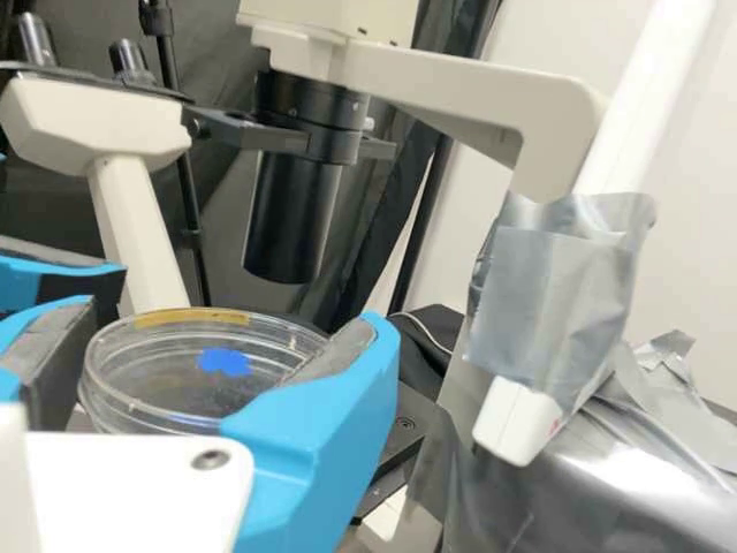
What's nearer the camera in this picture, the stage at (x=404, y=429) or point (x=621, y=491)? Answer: point (x=621, y=491)
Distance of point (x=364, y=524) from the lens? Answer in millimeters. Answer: 255 mm
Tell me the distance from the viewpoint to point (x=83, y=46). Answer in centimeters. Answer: 61.7 cm
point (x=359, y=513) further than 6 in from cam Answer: yes
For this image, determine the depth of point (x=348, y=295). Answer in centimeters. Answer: 111.7 cm
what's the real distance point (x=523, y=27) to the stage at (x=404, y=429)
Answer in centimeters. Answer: 88.0 cm
